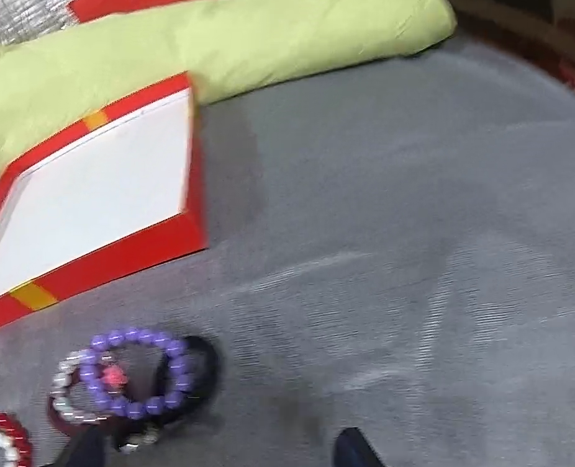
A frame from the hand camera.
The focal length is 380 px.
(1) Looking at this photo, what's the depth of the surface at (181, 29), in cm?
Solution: 38.9 cm
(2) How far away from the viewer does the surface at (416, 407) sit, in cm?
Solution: 14.2 cm
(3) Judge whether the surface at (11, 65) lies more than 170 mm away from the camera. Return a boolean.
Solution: True
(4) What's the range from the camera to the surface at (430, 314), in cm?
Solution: 17.2 cm
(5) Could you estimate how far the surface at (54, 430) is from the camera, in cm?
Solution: 15.6 cm
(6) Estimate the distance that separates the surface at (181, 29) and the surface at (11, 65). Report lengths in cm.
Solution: 23.3 cm
